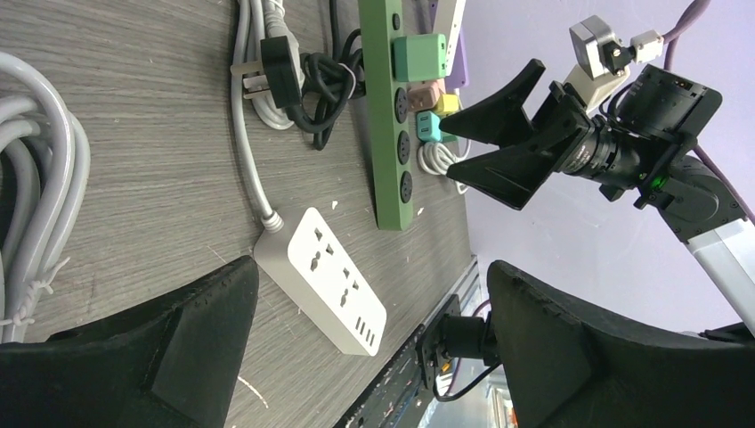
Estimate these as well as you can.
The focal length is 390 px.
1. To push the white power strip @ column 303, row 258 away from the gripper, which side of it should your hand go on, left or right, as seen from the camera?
right
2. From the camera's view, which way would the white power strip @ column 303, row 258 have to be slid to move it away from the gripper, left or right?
left
